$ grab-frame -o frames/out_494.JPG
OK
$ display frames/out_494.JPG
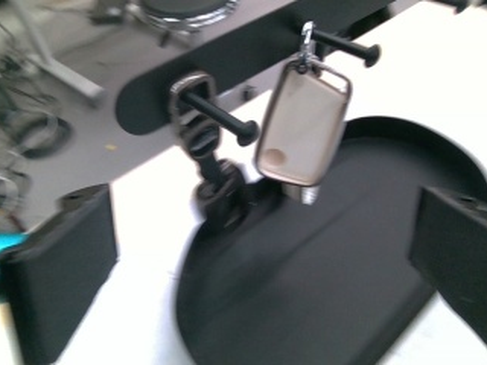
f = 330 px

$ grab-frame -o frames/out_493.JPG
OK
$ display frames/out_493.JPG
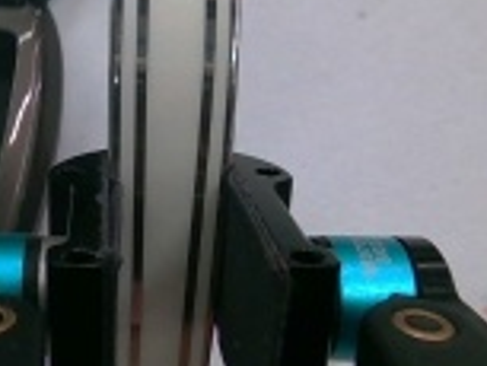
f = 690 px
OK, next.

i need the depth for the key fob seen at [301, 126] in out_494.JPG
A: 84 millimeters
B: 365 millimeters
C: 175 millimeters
C

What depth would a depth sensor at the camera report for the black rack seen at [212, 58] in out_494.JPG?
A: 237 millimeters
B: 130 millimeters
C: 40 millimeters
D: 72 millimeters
B

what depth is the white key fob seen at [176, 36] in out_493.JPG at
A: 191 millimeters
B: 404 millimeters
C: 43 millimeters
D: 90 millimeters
D

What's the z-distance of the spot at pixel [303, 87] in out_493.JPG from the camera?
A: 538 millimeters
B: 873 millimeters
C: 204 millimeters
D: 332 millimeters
C

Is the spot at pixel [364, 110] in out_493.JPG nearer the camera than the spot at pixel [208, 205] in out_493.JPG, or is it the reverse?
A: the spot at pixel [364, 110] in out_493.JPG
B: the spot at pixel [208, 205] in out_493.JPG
B

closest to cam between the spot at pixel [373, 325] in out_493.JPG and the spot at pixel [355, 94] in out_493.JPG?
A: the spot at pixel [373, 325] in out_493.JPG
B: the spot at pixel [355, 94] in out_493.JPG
A

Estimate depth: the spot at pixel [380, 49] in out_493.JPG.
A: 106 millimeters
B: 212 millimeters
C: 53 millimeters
B

